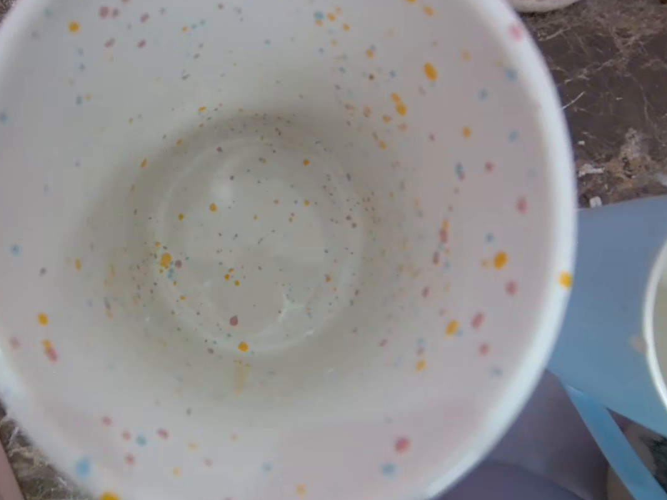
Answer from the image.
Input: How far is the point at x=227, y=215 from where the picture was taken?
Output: 0.133 m
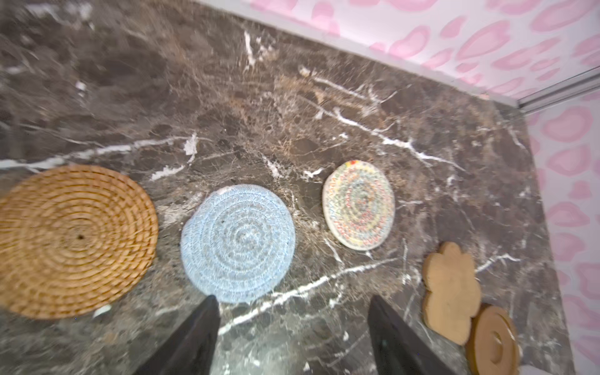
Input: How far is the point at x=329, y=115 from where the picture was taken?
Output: 0.274 m
